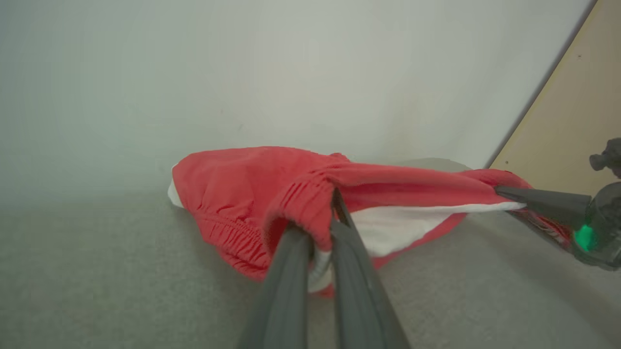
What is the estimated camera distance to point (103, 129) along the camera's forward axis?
296 mm

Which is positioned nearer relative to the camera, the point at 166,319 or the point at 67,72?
the point at 166,319

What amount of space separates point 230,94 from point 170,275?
268 mm

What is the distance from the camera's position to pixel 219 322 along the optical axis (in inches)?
5.63

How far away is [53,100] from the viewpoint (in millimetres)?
256

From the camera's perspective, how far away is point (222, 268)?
0.179 meters

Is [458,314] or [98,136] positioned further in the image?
[98,136]

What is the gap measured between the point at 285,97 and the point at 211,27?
0.146 m

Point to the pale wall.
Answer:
[291, 72]

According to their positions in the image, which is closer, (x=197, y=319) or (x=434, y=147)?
(x=197, y=319)

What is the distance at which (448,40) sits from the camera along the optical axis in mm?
540

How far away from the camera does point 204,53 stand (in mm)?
313

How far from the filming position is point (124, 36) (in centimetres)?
26.3

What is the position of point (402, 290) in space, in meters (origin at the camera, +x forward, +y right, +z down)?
(0.198, 0.076, 0.108)

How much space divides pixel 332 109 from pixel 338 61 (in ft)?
0.292

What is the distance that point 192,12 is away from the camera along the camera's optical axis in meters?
0.286

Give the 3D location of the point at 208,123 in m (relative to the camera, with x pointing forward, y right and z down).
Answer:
(0.362, -0.159, -0.062)

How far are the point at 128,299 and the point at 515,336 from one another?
286mm
